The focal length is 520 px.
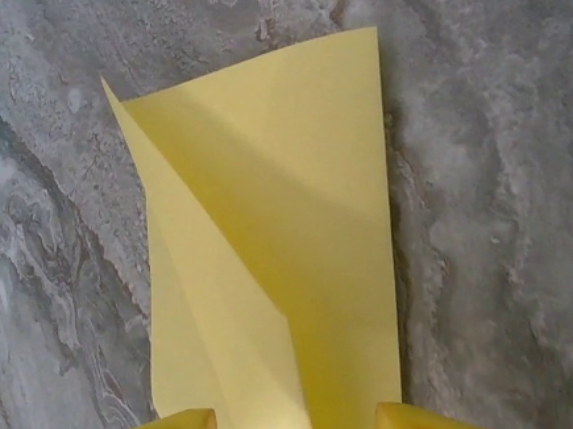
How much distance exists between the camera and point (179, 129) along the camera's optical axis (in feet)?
0.520

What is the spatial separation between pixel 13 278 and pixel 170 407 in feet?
0.432

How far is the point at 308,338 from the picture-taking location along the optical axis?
0.127m

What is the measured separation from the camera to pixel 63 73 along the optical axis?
0.716 ft

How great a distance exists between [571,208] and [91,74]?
0.581 feet

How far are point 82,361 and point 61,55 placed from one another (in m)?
0.128

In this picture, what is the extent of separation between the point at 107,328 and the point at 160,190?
0.065 metres

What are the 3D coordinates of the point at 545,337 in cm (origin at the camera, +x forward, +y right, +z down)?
(9.5, 4.9, 2.3)

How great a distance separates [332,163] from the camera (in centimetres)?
12.4

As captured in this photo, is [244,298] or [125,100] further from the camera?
[125,100]

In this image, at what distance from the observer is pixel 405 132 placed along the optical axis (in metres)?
0.115

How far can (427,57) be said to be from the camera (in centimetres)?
11.2

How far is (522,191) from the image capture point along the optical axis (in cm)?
9.9

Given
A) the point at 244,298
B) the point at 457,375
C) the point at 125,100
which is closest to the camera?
the point at 457,375

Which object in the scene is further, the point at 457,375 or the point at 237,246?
the point at 237,246

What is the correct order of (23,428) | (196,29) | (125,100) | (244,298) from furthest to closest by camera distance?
1. (23,428)
2. (125,100)
3. (196,29)
4. (244,298)

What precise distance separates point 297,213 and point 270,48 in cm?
4.7

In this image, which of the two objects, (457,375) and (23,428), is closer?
(457,375)

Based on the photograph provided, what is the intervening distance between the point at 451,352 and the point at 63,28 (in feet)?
0.657

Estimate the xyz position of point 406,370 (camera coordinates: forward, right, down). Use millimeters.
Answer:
(114, 27, 35)

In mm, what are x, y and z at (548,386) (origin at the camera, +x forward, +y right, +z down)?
(95, 50, 33)

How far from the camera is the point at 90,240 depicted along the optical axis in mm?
204

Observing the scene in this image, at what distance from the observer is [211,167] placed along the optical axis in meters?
0.149
